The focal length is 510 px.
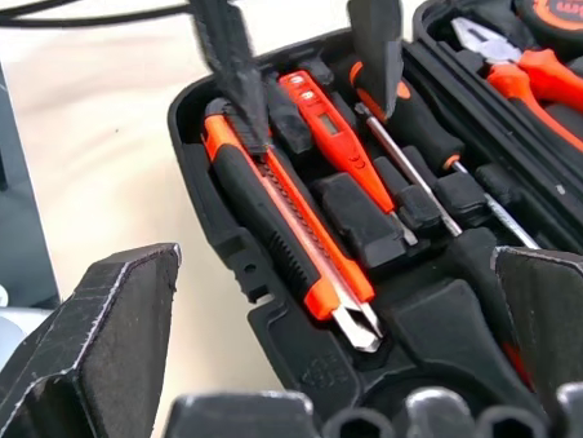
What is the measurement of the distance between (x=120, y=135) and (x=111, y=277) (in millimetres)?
247

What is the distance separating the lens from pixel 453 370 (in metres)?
0.18

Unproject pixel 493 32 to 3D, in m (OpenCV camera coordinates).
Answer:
(0.116, -0.107, 0.296)

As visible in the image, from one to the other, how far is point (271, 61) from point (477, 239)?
5.98 inches

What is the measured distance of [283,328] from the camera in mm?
194

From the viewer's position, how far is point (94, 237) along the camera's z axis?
25.9 centimetres

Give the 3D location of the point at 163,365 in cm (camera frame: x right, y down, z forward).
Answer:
(-2.3, 2.6, 9.1)

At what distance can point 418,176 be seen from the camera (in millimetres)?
239

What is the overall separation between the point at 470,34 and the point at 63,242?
249mm

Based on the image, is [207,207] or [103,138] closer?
[207,207]

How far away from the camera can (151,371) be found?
0.08 m

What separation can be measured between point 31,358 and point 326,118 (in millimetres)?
221

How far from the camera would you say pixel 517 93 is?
0.26 meters

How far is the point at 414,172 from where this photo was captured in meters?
0.24

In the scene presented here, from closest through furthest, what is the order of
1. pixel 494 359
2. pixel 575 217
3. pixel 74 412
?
pixel 74 412 < pixel 494 359 < pixel 575 217

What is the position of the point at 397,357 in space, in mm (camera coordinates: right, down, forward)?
(41, 52, 193)

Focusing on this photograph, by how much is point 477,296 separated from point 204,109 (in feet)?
0.55

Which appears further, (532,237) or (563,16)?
(563,16)

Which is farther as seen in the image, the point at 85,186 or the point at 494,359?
the point at 85,186

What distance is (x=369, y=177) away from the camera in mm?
241

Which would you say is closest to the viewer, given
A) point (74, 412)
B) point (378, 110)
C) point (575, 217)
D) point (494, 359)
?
point (74, 412)

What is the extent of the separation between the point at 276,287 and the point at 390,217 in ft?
0.20

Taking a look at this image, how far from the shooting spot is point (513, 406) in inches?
6.76
